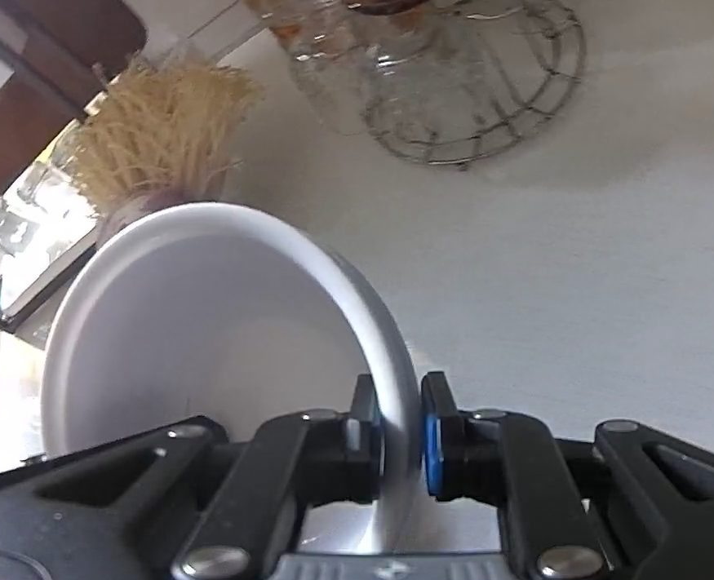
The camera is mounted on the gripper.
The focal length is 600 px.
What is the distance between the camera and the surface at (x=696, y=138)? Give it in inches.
11.8 inches
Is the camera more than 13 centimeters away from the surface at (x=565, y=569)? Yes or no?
no
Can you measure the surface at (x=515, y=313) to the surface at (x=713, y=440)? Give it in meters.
0.128 meters
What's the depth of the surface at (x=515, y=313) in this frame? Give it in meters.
0.322 meters
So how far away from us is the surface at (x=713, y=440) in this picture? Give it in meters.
0.240 meters
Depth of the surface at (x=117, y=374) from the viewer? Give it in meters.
0.170 meters
